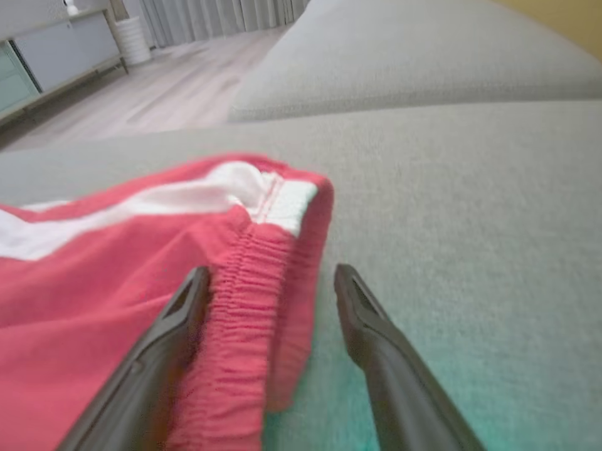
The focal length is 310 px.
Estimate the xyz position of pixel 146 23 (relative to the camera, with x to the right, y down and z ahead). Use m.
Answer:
(-1.662, -2.185, 3.295)

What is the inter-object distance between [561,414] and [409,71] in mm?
461

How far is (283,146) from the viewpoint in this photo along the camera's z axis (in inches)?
9.79

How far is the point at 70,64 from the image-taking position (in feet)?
6.697

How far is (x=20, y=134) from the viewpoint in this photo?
70.05 inches

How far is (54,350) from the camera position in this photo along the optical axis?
0.101 m

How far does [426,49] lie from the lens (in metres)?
0.488

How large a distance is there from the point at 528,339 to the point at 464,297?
0.024 meters

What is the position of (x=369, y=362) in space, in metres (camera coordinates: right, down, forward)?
(0.017, 0.035, 0.077)

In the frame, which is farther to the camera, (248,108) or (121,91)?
(121,91)

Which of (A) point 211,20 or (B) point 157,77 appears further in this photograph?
(A) point 211,20

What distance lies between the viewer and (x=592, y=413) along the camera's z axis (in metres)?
0.092

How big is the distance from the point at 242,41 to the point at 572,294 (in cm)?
329.7

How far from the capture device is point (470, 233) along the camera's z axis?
15.1cm

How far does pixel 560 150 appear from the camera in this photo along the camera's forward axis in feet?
0.666

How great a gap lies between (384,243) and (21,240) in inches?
8.31

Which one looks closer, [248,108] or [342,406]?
[342,406]

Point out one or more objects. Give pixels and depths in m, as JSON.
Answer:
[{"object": "garment", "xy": [54, 282], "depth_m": 0.125}]
